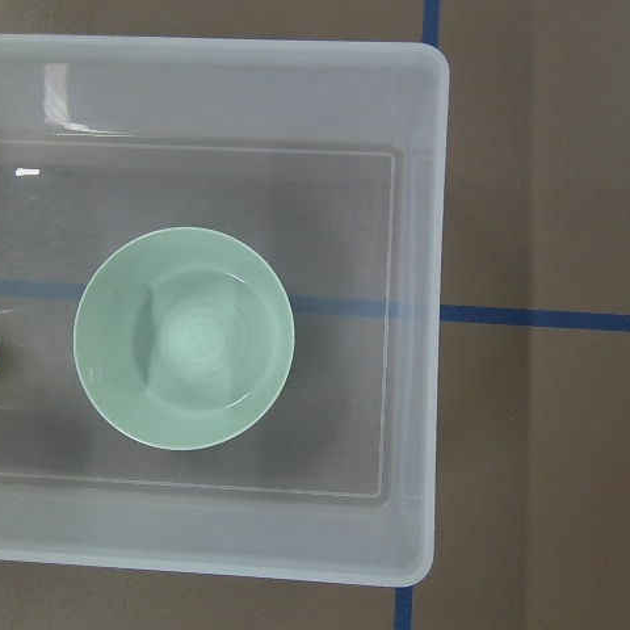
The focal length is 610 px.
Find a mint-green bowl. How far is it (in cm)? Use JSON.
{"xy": [184, 328], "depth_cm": 37.3}
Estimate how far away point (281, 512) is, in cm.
36.1
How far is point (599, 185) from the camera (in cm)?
37.0
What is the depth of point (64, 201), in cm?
38.4
